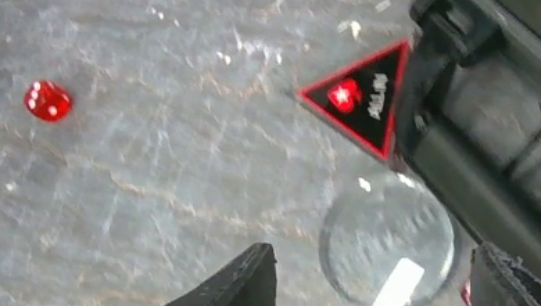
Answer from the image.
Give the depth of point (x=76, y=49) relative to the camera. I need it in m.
I'd say 0.390 meters.
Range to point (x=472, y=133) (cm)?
Estimated at 24.7 centimeters.
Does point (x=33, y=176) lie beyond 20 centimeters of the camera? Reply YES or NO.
YES.
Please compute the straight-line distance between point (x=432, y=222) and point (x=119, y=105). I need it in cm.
About 19.7 centimeters apart.
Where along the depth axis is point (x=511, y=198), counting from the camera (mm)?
That's 208 millimeters.
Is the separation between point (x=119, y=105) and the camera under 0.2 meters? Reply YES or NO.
NO.
